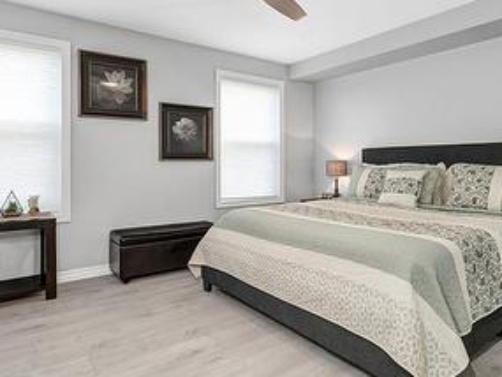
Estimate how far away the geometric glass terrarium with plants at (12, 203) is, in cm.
316.7
